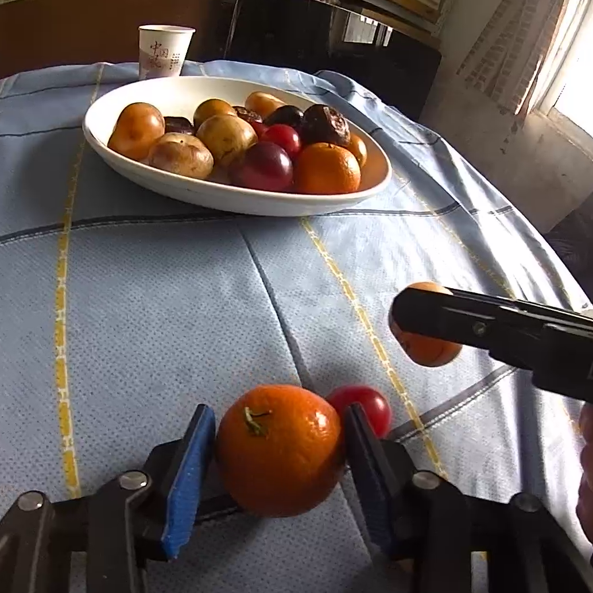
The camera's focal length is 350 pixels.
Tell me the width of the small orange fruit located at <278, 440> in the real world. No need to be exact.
39 mm
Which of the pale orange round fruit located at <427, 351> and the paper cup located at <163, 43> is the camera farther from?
the paper cup
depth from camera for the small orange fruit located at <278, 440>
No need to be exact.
99 mm
